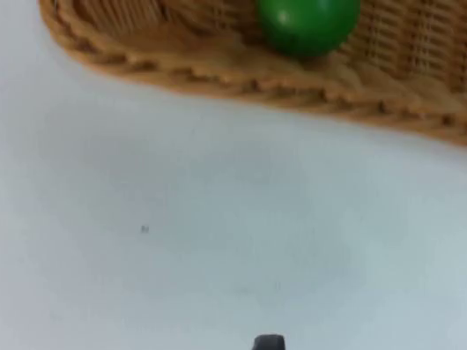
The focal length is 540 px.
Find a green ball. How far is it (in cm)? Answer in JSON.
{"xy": [302, 28], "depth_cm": 23.3}
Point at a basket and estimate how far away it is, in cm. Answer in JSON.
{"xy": [461, 72], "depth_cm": 26.3}
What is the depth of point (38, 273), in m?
0.278
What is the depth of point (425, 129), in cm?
24.9
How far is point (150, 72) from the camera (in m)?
0.244
